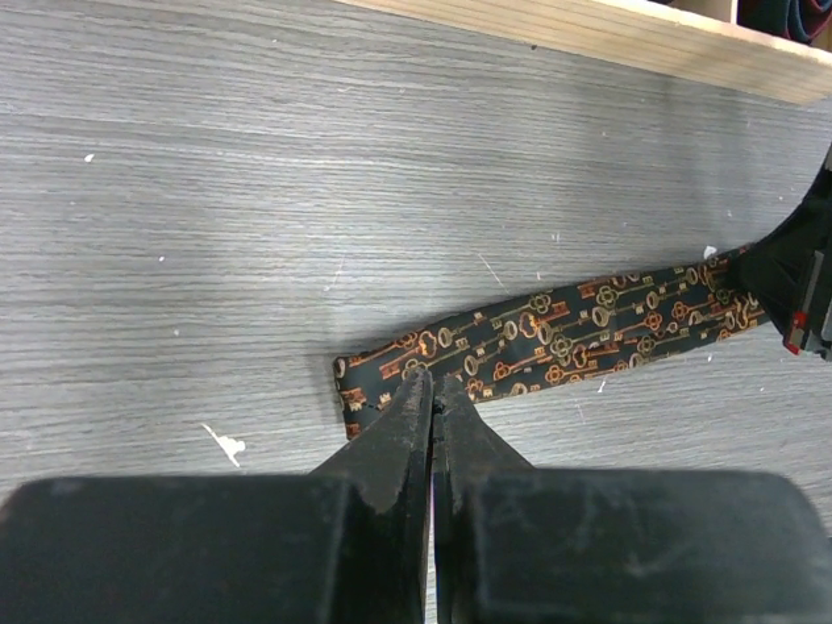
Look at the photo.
Q1. Find the depth of the pale wooden divided tray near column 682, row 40. (Unit: inches) Number only.
A1. 10.6

Q2. How much lateral travel brings the tool tip in line with the pale wooden divided tray in inches? Number only. Positive means right.
A2. 4.7

